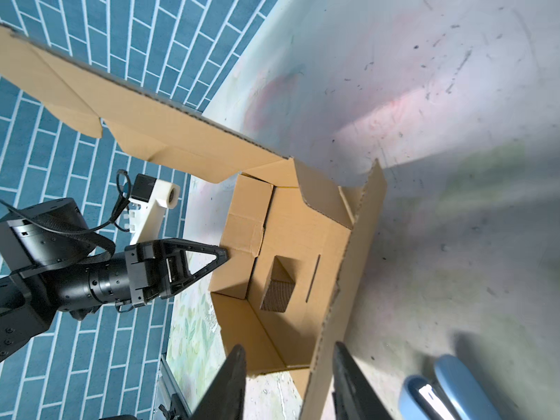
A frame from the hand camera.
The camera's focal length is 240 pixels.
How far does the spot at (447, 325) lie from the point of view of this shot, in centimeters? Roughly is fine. 14 cm
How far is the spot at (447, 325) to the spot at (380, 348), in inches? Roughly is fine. 2 in
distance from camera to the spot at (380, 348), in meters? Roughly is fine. 0.17 m
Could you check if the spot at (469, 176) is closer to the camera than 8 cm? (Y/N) N
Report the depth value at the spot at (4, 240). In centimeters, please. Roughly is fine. 23 cm
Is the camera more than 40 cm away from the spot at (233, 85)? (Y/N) Y
